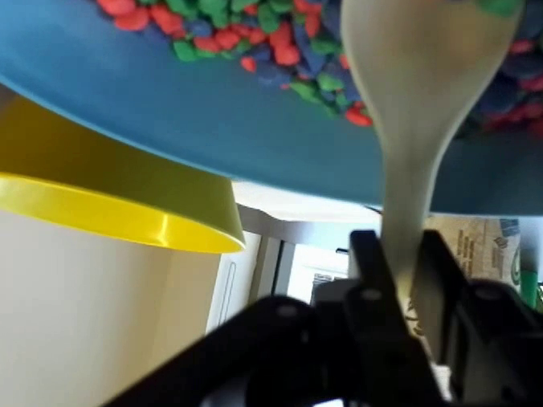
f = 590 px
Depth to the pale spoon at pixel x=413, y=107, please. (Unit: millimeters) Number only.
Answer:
146
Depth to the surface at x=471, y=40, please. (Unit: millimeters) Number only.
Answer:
133
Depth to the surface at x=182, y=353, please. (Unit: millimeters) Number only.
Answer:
107
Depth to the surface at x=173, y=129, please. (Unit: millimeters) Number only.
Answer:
177
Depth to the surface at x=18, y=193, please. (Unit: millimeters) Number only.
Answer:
398
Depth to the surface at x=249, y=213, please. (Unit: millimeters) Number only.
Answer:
617
